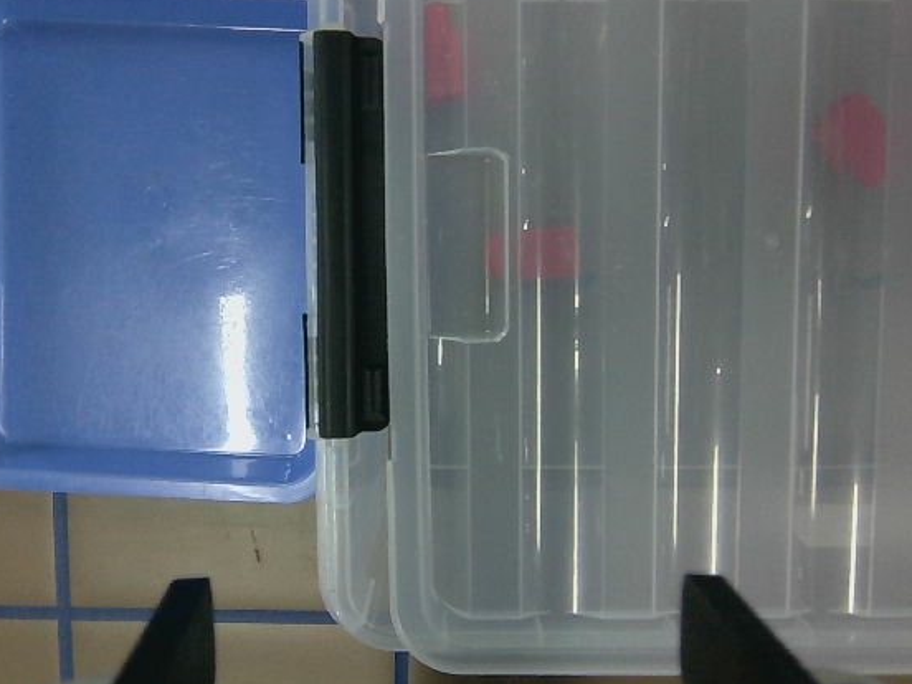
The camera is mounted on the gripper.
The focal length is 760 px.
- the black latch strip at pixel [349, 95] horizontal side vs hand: Left.
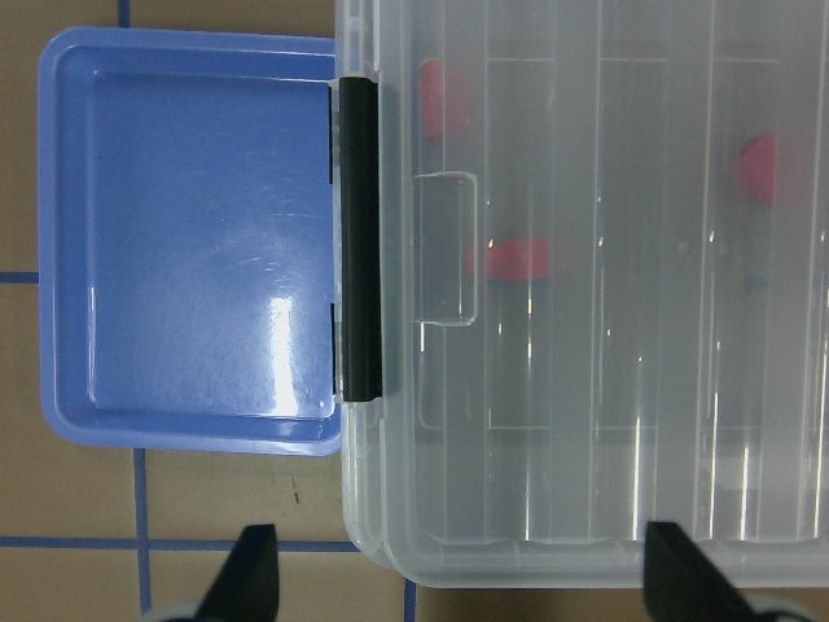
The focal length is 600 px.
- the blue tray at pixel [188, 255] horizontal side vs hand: Left.
